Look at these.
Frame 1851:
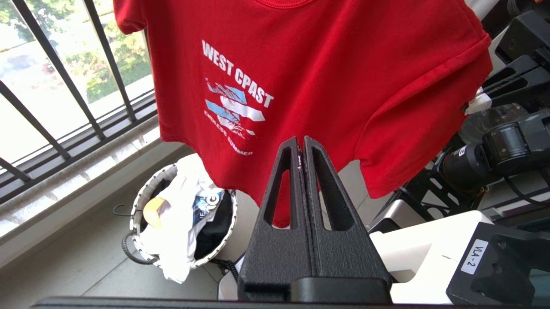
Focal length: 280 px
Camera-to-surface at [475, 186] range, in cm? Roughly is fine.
Close to 57 cm.
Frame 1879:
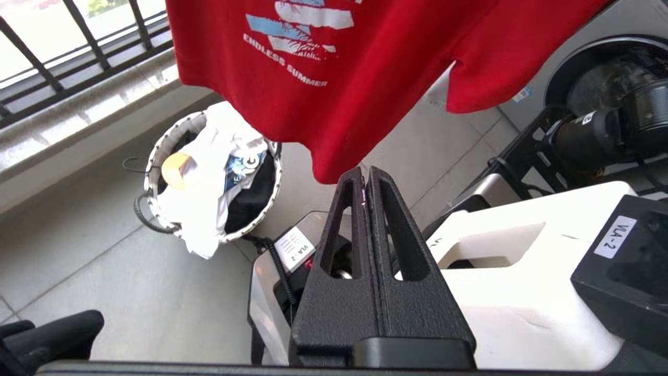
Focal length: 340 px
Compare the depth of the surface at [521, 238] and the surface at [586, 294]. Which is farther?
That's the surface at [521, 238].
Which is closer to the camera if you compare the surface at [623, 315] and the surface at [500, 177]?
Going with the surface at [623, 315].
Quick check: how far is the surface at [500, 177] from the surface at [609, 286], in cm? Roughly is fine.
Best guess: 34 cm.
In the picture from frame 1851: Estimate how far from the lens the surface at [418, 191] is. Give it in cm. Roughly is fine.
Roughly 60 cm from the viewpoint.
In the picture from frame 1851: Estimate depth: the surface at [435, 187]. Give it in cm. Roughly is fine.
Close to 61 cm.
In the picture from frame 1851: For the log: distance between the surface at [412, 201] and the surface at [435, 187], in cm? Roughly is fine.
It comes to 7 cm.
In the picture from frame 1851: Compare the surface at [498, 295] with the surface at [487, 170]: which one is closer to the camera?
The surface at [498, 295] is in front.
